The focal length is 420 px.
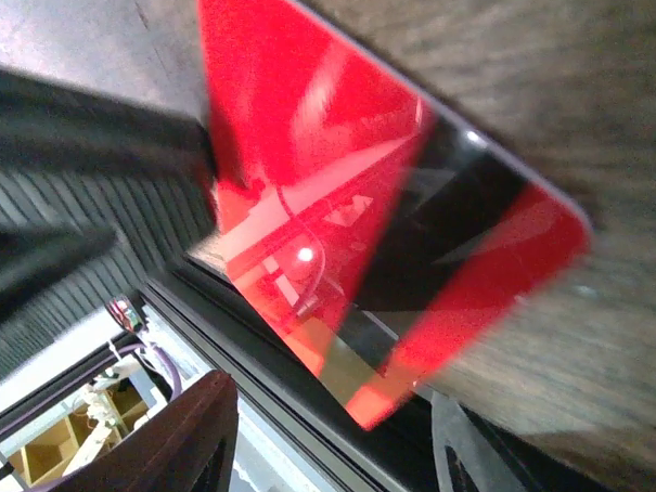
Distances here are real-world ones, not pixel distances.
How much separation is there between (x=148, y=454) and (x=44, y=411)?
2.428 feet

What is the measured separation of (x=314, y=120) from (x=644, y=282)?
3.8cm

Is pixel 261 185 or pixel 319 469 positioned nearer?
pixel 261 185

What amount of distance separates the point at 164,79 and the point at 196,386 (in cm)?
5.9

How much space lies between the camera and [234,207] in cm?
8.7

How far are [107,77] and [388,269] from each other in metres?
0.09

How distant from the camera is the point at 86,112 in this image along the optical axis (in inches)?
2.64

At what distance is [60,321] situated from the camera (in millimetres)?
75

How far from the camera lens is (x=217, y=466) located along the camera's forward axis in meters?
0.08

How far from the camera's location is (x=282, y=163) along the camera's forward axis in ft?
0.21

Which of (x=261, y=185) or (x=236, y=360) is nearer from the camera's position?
(x=261, y=185)

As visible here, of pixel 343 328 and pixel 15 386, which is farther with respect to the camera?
pixel 15 386

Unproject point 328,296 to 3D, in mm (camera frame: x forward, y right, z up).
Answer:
(78, 0, -9)

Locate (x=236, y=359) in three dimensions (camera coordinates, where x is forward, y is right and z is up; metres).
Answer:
(0.166, -0.036, -0.044)

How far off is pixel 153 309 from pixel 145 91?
0.24 metres

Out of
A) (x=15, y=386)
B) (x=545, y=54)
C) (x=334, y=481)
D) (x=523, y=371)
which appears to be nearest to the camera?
(x=545, y=54)

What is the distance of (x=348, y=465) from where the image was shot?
0.13m

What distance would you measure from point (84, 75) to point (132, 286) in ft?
0.25

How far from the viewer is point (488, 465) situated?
0.203 ft

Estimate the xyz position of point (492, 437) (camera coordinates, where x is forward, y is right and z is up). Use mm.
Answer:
(64, 25, -29)

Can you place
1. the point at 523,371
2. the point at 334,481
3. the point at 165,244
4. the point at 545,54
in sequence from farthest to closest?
the point at 334,481
the point at 165,244
the point at 523,371
the point at 545,54

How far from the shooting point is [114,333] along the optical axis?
729mm

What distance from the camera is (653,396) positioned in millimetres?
38
